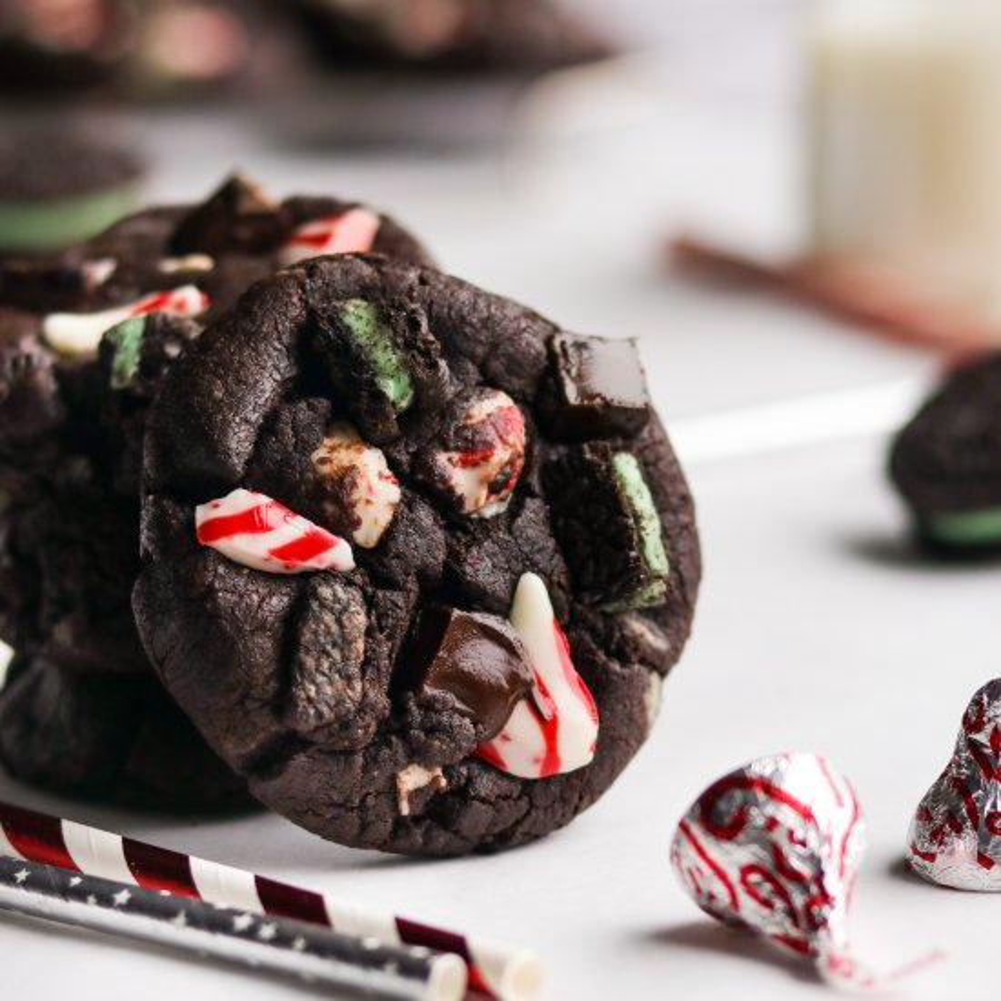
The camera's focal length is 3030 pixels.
1. Range to the red and white candy cane shard at <554, 699>? A rough figure will do.
Roughly 364 mm.
2. how far is the chocolate cookie at <412, 556> from the red and white candy cane shard at <554, 699> in real life
A rough figure will do.
Roughly 25 mm.
3. Find the depth of the silver foil wrapper at <779, 858>. A rough figure will do.
Roughly 338 mm.
4. Camera distance of the chocolate cookie at <412, 556>? A rough figure will do.
Roughly 360 mm.
5. Estimate how far from the lens the point at <80, 301> is. A rough figure will do.
Roughly 394 mm.
